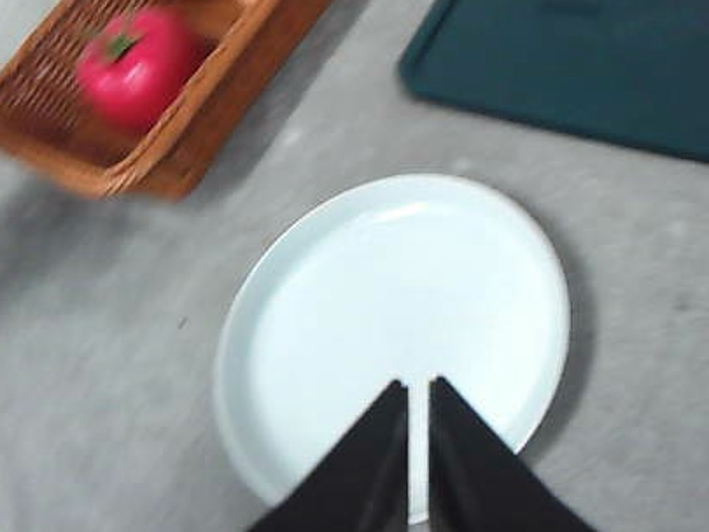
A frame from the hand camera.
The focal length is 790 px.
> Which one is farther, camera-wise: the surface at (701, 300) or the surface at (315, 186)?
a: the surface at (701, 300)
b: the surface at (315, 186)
b: the surface at (315, 186)
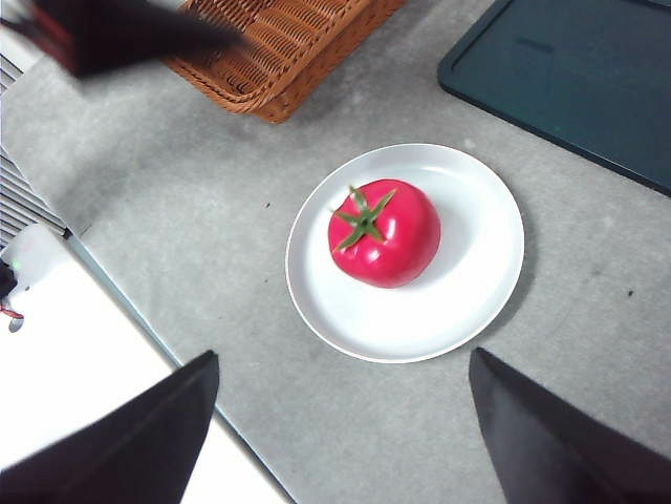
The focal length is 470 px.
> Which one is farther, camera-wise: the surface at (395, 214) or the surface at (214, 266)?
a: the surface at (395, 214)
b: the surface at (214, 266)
b: the surface at (214, 266)
